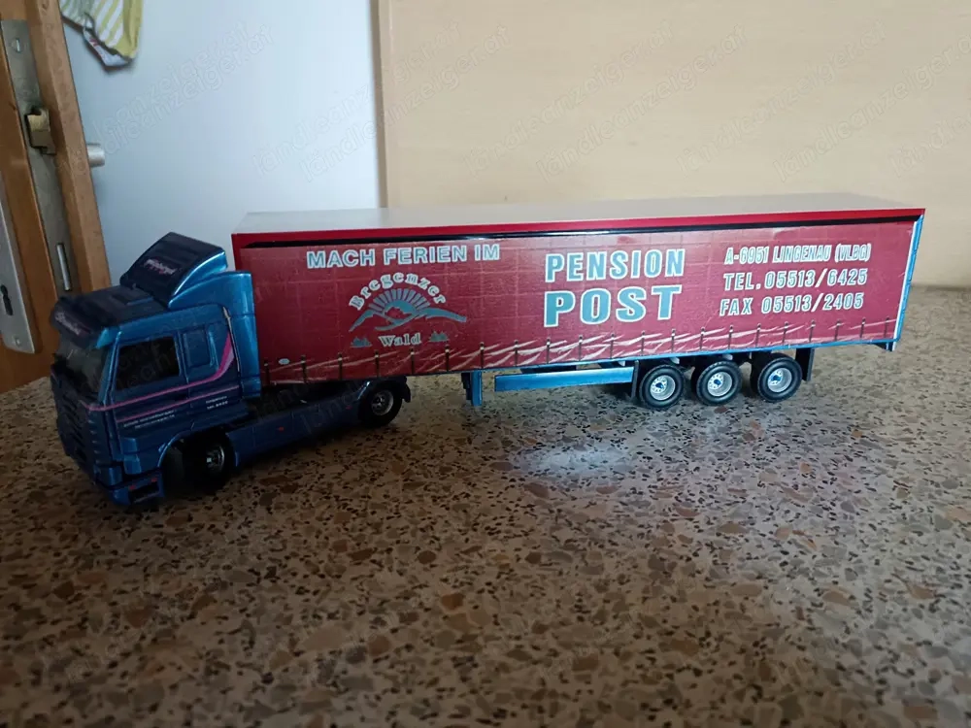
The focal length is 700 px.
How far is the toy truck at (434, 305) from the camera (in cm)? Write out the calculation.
Edge pixels: (52, 383), (920, 242)
Actual size ~ 37.6 cm
Apparent size = sqrt((920 - 52)**2 + (383 - 242)**2) = 879 px
Depth = focal length * actual size / apparent size = 700 * 37.6 / 879 = 29.9 cm
